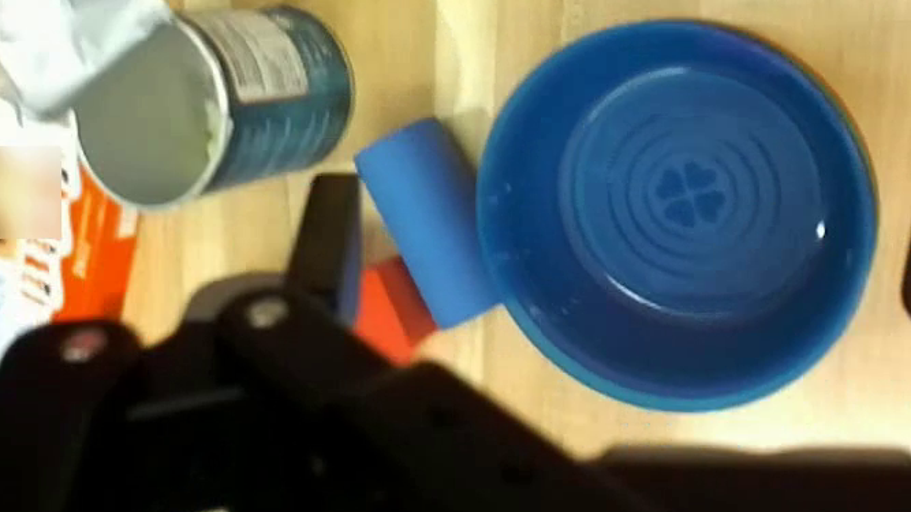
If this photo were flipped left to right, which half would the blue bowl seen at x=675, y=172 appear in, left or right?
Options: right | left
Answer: left
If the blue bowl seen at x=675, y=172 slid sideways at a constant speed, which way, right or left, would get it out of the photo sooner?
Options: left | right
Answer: right
